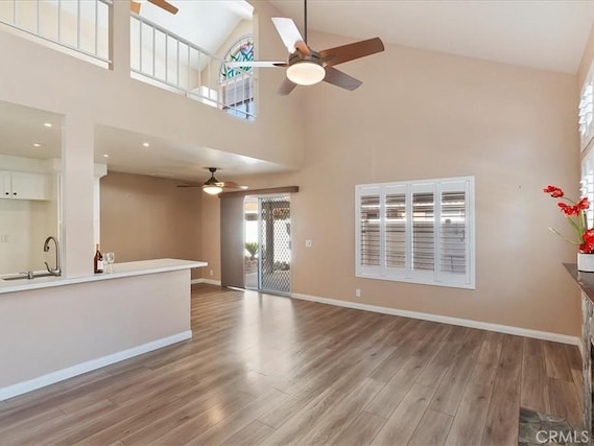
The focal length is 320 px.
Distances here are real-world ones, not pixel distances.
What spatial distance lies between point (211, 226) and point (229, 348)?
464 centimetres

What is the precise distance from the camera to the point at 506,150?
4.32 meters

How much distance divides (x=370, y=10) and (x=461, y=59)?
1.51 m

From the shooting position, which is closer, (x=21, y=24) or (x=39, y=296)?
(x=39, y=296)

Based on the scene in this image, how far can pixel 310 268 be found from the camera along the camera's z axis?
633cm

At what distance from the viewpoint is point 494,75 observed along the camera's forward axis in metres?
4.38

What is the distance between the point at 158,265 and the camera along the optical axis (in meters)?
4.14

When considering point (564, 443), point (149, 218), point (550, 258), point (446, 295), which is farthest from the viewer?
point (149, 218)

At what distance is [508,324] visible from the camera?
4.37 m

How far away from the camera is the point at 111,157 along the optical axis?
16.5ft

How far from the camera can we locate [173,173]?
6.70 metres

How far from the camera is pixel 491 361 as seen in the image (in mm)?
3504

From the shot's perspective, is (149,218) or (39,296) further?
(149,218)

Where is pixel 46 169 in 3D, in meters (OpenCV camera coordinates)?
(-4.27, -0.91, 5.44)

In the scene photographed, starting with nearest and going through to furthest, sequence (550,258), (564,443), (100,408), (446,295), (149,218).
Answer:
1. (564,443)
2. (100,408)
3. (550,258)
4. (446,295)
5. (149,218)

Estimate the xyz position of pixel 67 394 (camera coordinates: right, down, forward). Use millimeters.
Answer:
(-2050, 1528, 2849)

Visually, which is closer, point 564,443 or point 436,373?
point 564,443

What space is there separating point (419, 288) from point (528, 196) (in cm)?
199

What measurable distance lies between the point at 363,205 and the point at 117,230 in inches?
197

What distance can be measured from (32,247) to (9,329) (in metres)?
3.40

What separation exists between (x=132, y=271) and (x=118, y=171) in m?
3.78

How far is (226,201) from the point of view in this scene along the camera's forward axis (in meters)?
7.66

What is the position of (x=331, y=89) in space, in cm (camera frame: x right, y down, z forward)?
(65, -252, 600)
